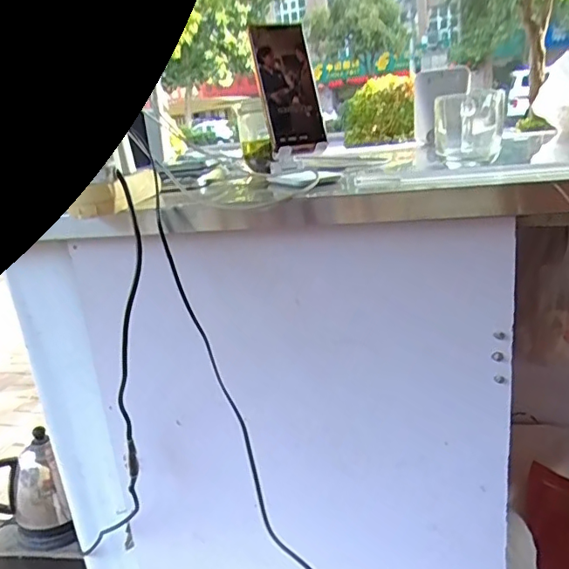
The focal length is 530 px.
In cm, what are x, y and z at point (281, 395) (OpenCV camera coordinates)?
(-0.4, 13.4, 63.4)

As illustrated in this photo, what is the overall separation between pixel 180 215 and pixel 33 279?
23.1 cm

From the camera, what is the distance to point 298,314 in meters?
0.593

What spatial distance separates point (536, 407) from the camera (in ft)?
4.001

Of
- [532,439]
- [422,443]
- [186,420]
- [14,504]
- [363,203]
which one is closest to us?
[363,203]

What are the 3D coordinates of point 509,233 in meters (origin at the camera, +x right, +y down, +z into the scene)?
(0.211, -0.048, 0.493)

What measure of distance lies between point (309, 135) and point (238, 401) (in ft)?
1.079

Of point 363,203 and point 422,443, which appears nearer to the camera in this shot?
point 363,203

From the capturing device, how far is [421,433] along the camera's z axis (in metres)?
0.611

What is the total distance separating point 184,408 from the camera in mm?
669

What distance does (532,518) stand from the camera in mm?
977

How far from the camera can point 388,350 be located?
583 mm

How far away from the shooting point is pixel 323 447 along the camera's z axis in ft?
2.103

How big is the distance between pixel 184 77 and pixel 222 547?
0.669m

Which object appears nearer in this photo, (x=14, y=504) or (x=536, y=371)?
(x=14, y=504)

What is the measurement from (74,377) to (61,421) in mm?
94

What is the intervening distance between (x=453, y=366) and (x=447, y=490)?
16.2 centimetres

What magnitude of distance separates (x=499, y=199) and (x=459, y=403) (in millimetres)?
238

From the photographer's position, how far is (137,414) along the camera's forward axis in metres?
0.674

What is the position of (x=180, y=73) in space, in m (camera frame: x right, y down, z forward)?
(-0.152, -0.307, 0.765)

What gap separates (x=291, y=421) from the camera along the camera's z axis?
64.1cm

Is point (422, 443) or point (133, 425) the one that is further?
point (133, 425)

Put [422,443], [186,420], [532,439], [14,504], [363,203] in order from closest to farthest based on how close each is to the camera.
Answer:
1. [363,203]
2. [422,443]
3. [186,420]
4. [14,504]
5. [532,439]
